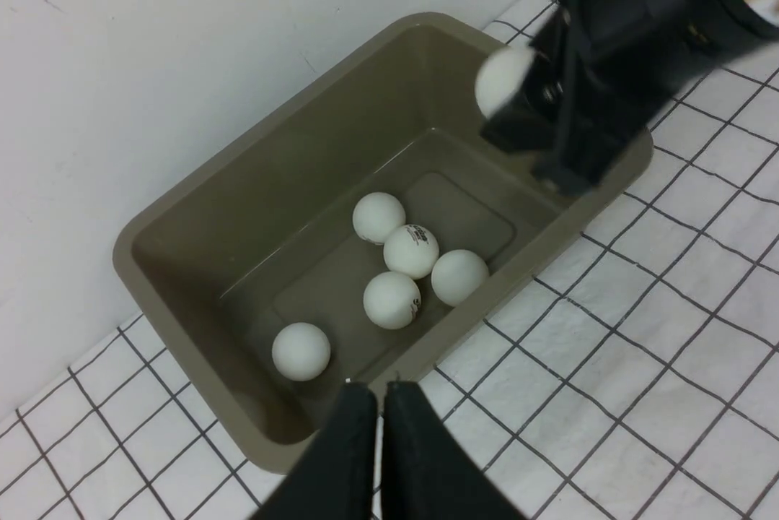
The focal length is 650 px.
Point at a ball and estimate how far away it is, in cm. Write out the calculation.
Position in the image: (301, 341)
Opposite edges: (272, 352), (329, 352)
Apparent size = 329 - 272 = 57 px
True size ≈ 3.9 cm
Depth = focal length · true size / apparent size = 650 · 3.9 / 57 = 44.5 cm
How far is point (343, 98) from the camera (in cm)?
48.7
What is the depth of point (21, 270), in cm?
44.1
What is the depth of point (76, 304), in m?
0.49
